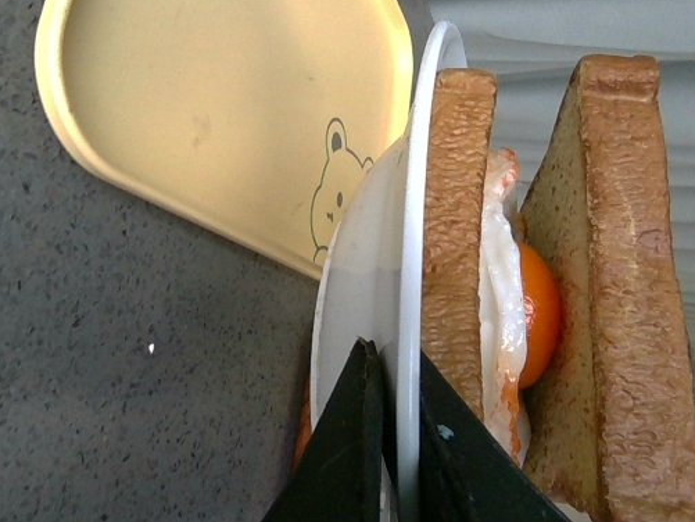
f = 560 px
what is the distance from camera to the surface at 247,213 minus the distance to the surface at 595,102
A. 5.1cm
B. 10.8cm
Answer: B
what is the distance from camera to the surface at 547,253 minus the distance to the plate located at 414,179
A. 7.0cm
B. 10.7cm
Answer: A
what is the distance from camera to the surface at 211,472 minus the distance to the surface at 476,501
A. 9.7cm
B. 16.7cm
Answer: B
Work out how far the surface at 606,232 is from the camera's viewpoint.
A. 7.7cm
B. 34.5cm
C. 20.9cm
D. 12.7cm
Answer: D
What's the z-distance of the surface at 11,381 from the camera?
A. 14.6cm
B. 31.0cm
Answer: A
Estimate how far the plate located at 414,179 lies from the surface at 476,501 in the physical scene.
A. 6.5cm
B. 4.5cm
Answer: B
